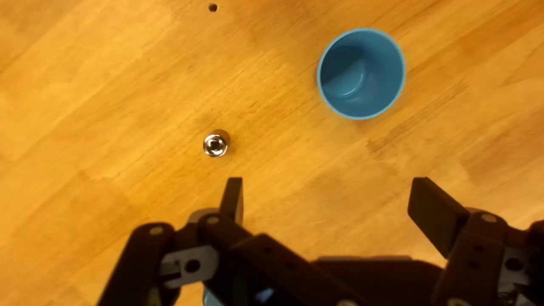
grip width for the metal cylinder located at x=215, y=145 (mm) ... 29
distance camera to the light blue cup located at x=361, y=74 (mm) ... 347
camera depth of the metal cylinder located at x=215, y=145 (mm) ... 355
